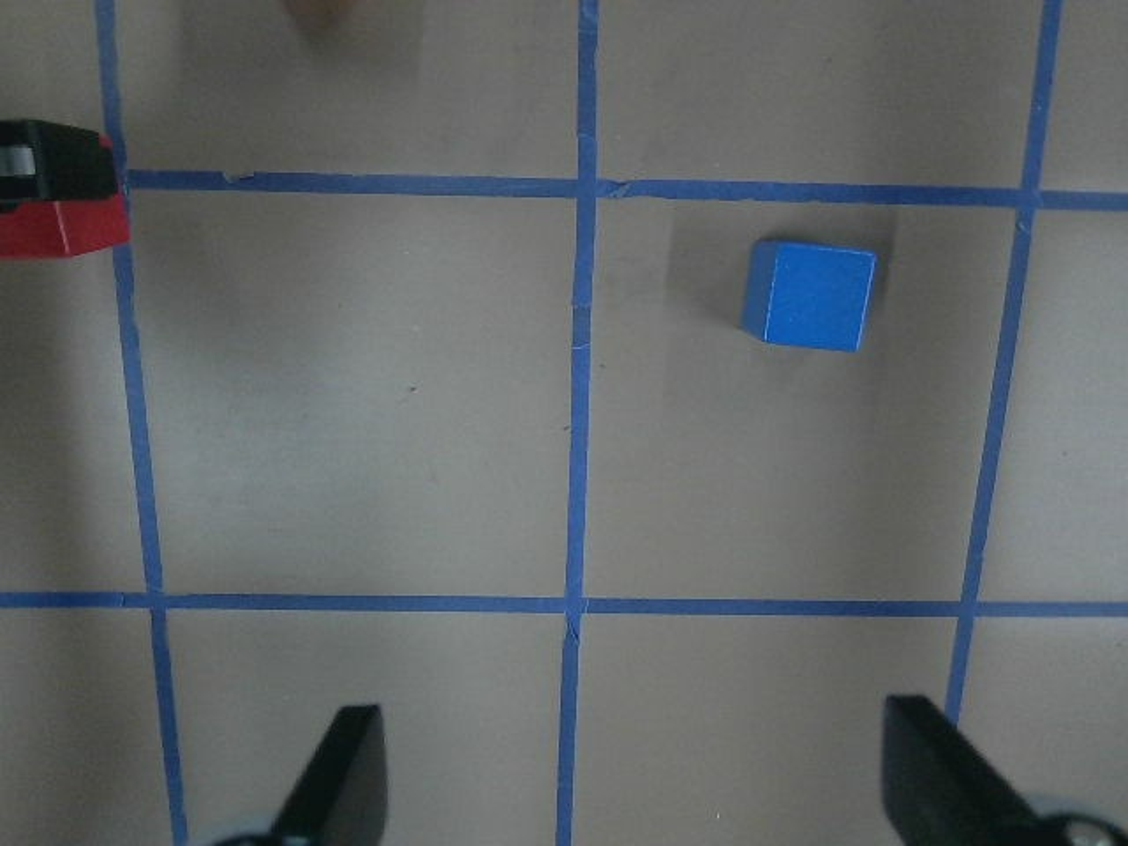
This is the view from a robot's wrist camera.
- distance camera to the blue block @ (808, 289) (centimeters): 40.1
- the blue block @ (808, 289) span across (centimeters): 6.1
